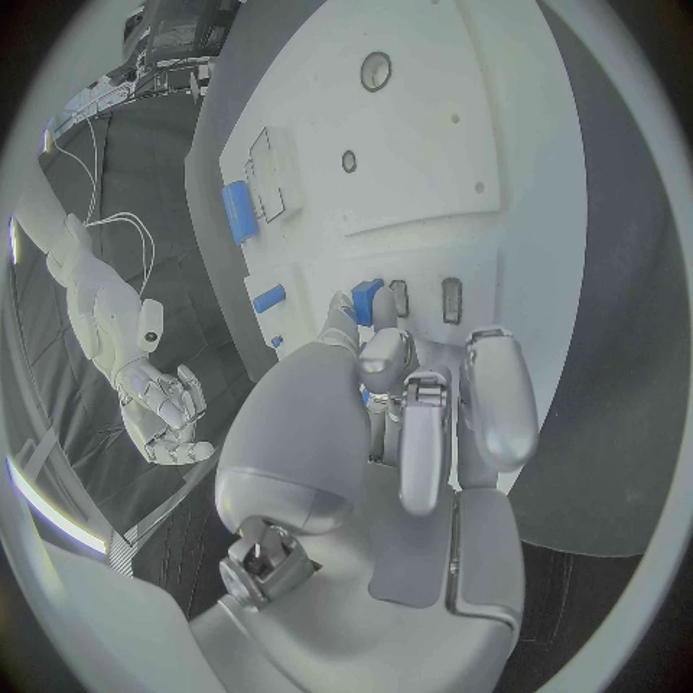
Prompt: Could you check which is nearer to the camera, point x=228, y=358 or point x=472, y=158?
Response: Point x=472, y=158

Prompt: Tell me how far it is between point x=217, y=342 and point x=472, y=158.
Response: About 1250 millimetres

Prompt: Along the viewing direction, how far away is point x=402, y=146?
Response: About 86 millimetres

Prompt: which one is more distant point x=260, y=263 or point x=217, y=342
Response: Point x=217, y=342

